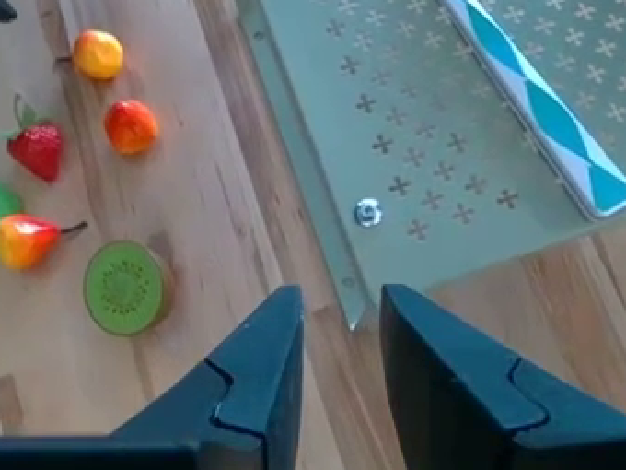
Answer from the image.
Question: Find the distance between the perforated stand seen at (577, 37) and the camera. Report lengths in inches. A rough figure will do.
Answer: Roughly 8 in.

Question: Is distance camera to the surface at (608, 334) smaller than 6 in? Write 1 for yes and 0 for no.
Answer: 0

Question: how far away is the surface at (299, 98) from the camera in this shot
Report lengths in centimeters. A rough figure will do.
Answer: The camera is 21 cm from the surface at (299, 98).

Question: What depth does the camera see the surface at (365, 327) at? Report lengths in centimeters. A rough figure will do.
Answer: Looks like 34 cm.

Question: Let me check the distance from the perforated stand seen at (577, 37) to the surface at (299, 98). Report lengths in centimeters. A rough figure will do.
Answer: ~10 cm

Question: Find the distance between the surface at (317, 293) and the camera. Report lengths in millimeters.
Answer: Somewhere near 343 mm.

